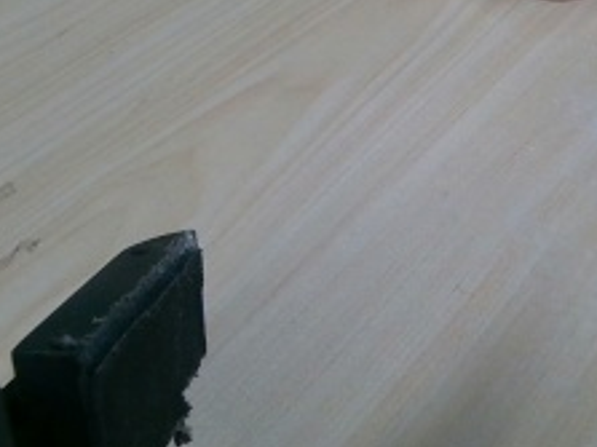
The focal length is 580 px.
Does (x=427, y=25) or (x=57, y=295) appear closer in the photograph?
(x=57, y=295)

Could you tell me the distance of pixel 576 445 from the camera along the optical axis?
148 millimetres

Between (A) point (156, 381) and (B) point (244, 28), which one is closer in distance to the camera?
(A) point (156, 381)

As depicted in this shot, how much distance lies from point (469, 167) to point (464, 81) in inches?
1.63

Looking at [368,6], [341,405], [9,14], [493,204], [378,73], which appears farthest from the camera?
[9,14]

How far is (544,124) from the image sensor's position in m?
0.20

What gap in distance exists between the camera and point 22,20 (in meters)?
0.27

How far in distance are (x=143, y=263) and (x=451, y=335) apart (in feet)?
0.36

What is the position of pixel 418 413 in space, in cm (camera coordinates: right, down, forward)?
(3.4, 5.3, 15.9)

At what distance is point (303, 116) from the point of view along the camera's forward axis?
0.22 metres

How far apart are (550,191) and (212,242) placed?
4.53 inches

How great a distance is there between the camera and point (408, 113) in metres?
0.21

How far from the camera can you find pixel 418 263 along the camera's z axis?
182 mm

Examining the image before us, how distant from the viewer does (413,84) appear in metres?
0.22

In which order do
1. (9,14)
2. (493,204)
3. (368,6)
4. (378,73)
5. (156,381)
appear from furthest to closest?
(9,14)
(368,6)
(378,73)
(493,204)
(156,381)

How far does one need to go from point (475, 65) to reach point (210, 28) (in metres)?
0.11

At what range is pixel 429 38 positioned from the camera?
0.769 feet

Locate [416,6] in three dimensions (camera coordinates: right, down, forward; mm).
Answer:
(51, -93, 245)

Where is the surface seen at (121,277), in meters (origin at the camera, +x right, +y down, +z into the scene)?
(-0.024, 0.007, 0.085)

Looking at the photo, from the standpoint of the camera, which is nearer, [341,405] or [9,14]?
[341,405]

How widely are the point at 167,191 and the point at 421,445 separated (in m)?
0.12

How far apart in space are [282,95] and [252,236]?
0.207ft

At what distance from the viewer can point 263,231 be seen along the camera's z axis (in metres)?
0.20
